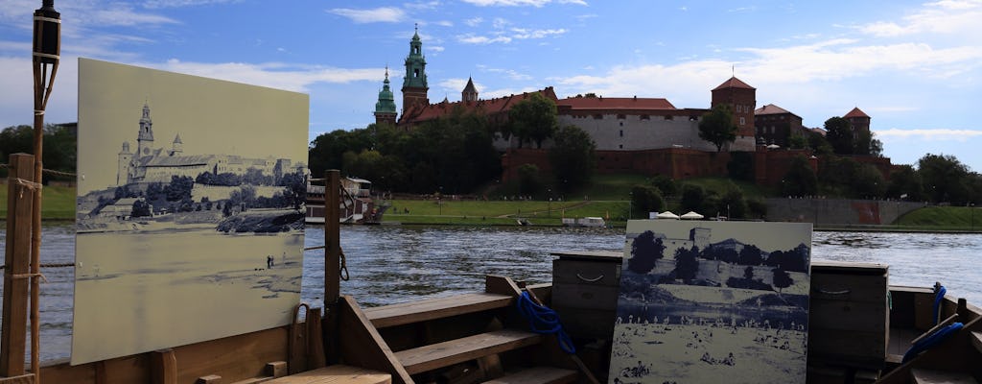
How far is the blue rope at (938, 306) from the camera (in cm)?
757.2
